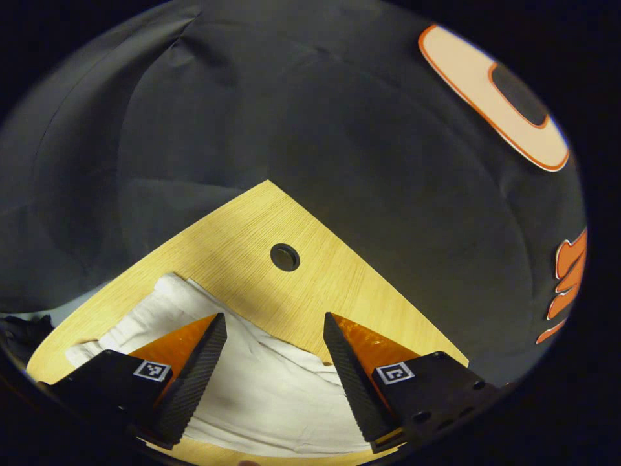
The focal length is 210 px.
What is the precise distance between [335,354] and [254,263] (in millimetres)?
234

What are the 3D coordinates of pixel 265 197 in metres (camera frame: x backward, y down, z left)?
(-0.420, -0.084, 0.093)

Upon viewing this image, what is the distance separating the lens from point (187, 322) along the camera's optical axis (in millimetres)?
205

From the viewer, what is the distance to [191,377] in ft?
0.195

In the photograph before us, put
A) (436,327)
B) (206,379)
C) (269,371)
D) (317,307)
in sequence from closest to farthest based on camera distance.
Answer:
(206,379), (269,371), (317,307), (436,327)

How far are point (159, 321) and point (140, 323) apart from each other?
26mm

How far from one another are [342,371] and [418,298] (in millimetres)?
459

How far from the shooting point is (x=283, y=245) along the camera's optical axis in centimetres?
36.9

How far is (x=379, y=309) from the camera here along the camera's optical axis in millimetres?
410

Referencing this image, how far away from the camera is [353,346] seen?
9.8cm

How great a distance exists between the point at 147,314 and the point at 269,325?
17.2 cm

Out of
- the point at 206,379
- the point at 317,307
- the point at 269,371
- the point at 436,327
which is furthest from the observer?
the point at 436,327

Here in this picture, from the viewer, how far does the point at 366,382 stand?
6.5 centimetres

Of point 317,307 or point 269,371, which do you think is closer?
point 269,371

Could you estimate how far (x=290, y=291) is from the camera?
321 mm

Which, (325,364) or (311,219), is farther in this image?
(311,219)

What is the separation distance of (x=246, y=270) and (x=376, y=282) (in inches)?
11.86

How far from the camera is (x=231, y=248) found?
30.7 centimetres

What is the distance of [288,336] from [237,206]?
0.901 feet

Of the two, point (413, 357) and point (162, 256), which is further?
point (162, 256)

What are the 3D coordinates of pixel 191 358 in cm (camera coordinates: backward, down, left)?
(-7.1, 7.0, 5.5)

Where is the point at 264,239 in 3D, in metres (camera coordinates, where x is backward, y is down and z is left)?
(-0.356, 0.014, 0.080)

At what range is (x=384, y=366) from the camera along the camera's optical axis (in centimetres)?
7.1
